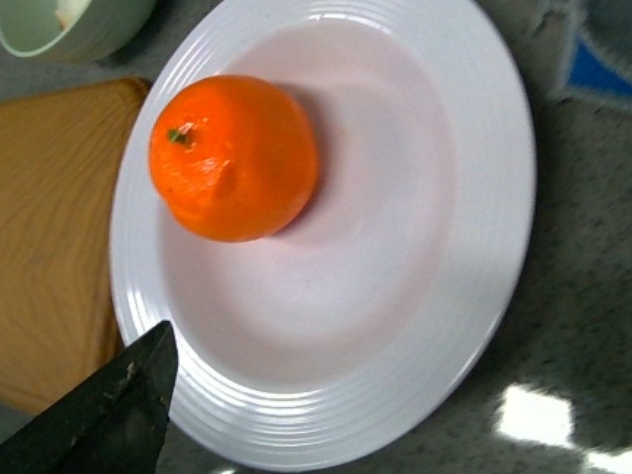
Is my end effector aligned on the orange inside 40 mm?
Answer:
No.
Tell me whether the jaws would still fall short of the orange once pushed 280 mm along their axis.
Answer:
No.
